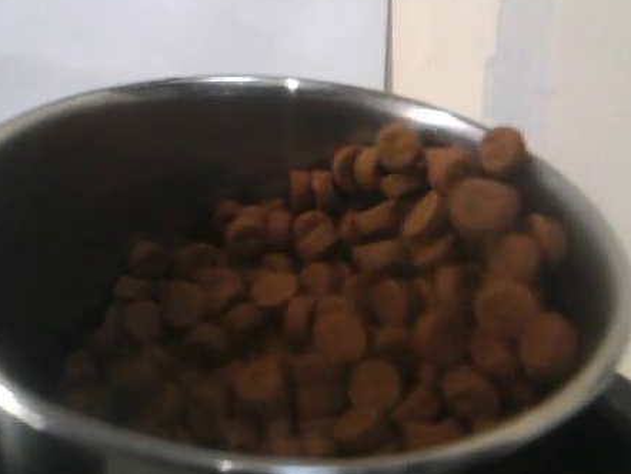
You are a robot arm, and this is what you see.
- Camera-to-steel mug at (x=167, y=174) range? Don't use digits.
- Fourteen centimetres
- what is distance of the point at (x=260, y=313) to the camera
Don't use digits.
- Eleven centimetres
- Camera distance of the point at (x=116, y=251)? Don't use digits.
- Thirteen centimetres
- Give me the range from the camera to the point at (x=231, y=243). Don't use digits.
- Thirteen centimetres
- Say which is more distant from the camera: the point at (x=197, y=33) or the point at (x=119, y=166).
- The point at (x=197, y=33)
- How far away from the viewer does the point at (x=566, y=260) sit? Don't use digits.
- Eleven centimetres
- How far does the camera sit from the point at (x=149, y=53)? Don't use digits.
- Thirty-four centimetres
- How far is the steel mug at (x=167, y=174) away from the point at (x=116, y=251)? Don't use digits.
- Two centimetres
